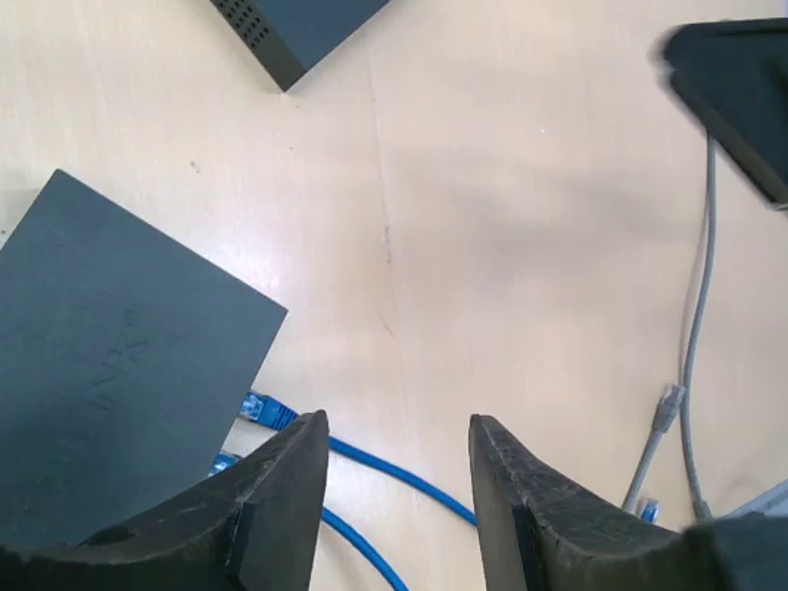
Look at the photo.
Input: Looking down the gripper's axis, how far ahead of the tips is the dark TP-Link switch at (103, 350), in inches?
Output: 2.0 inches
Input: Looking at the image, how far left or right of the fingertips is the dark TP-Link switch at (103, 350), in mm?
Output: left: 108 millimeters
